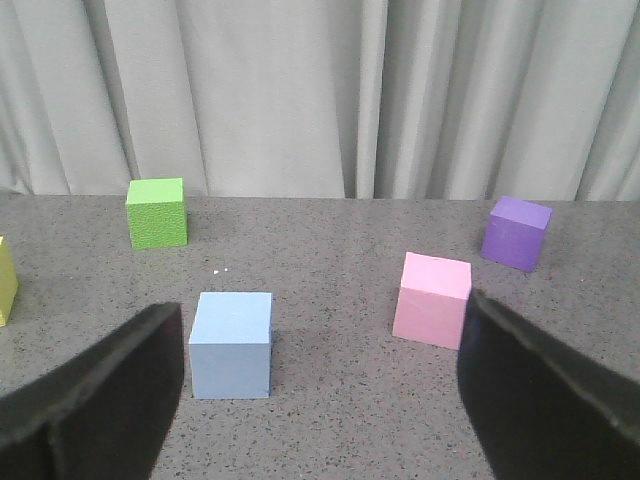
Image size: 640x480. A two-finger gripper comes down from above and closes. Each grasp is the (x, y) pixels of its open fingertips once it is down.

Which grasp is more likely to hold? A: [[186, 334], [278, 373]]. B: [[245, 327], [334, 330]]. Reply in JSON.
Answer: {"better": "A", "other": "finger_hits_object"}

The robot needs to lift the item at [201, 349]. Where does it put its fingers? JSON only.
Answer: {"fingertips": [[183, 345], [283, 344]]}

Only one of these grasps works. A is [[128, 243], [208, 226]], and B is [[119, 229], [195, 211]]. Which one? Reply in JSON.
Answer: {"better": "B", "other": "misses"}

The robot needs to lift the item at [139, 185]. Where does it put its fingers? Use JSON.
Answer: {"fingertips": [[121, 216], [194, 210]]}

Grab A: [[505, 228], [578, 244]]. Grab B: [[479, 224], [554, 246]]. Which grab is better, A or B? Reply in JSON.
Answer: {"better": "B", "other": "finger_hits_object"}

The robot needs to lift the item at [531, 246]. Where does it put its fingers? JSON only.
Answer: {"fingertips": [[482, 223], [552, 244]]}

